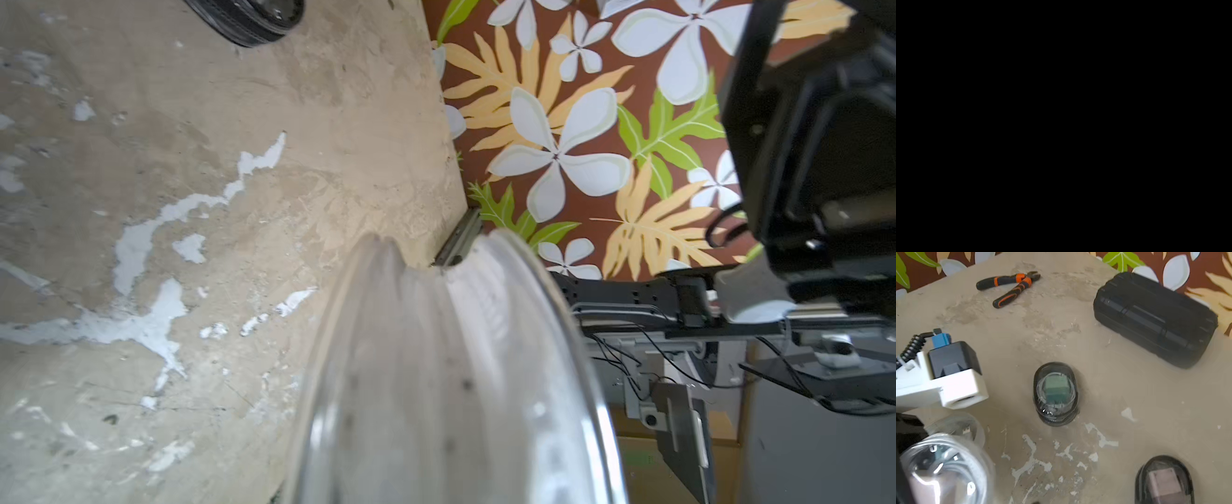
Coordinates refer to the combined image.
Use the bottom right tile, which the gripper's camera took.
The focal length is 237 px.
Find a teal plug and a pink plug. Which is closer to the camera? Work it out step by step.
Teal plug: pixel (1054, 393), depth ≈ 40.0 cm
Pink plug: pixel (1165, 495), depth ≈ 32.6 cm
Comparison: 32.6 < 40.0
Closer: pink plug
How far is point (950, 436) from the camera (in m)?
0.187
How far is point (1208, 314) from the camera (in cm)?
48.8
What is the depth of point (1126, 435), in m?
0.402
